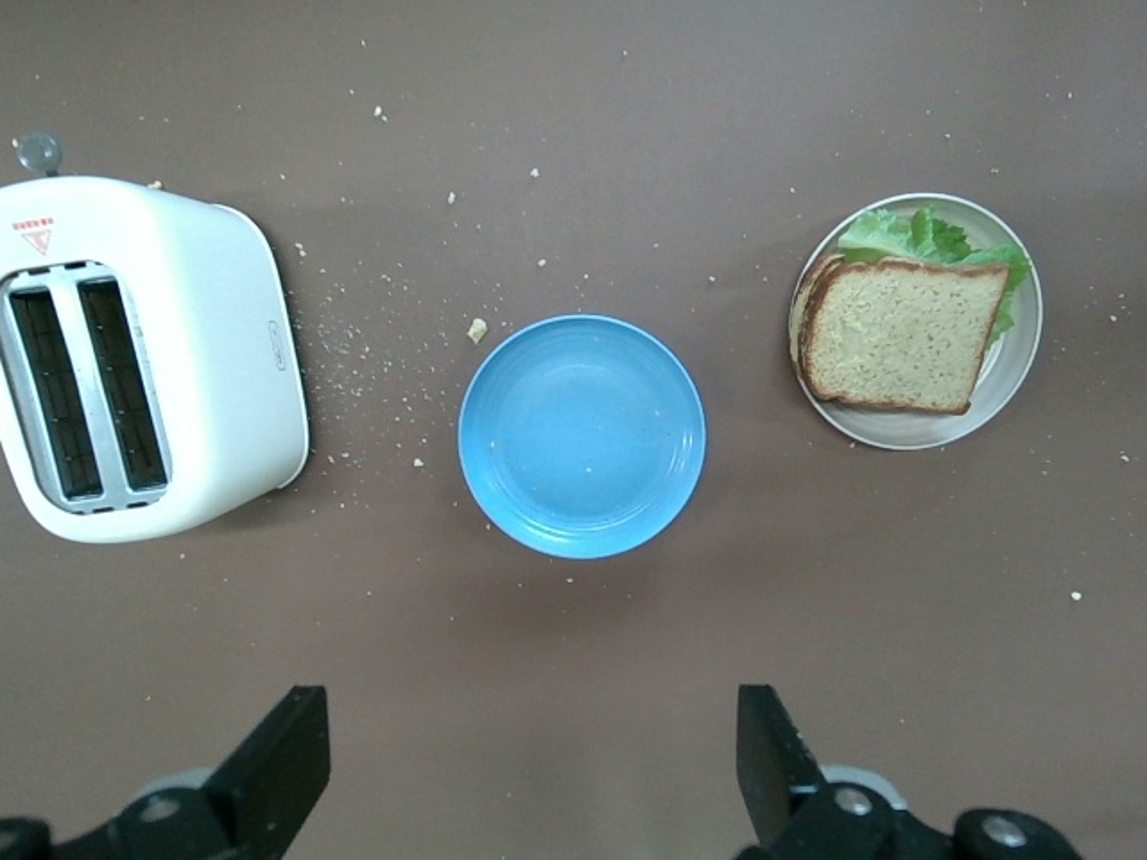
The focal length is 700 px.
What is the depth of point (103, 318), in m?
0.424
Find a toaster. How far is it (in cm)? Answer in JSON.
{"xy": [153, 407], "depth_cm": 41.5}
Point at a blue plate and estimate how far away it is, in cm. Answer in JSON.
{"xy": [583, 420], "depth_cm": 57.2}
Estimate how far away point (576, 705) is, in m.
0.620
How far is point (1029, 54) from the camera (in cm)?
52.5
